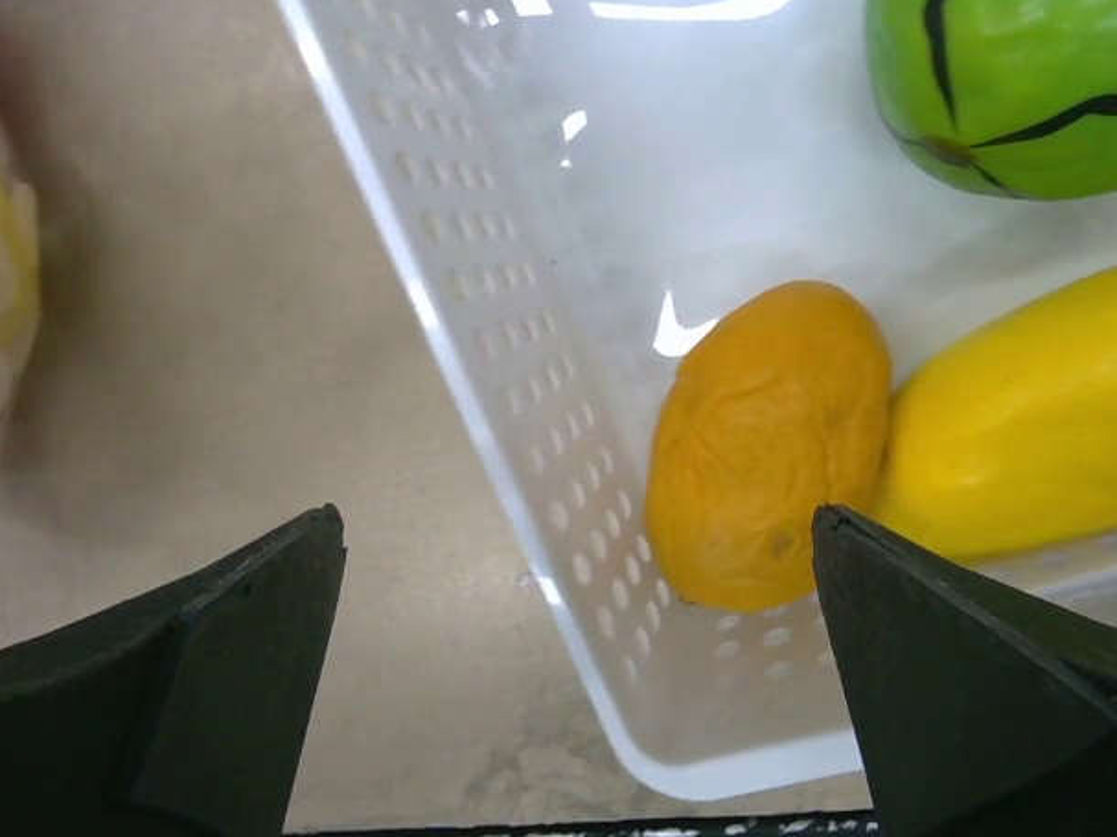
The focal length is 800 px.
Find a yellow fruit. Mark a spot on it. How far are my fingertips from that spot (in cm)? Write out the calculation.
Where the fingertips would meet: pixel (576, 548), depth ≈ 14.8 cm
Yellow fruit: pixel (770, 436), depth ≈ 18.2 cm
Ahead = object depth − fingertip depth = 18.2 − 14.8 = 3.4 cm
Right of the fingertips ≈ 4.4 cm
Down from the fingertips ≈ -1.9 cm
Total distance = √(ahead² + right² + down²) = √(3.4² + 4.4² + (-1.9)²) = 5.9 cm
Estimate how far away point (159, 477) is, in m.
0.302
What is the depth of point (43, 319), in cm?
30.0
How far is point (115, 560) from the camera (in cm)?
31.4
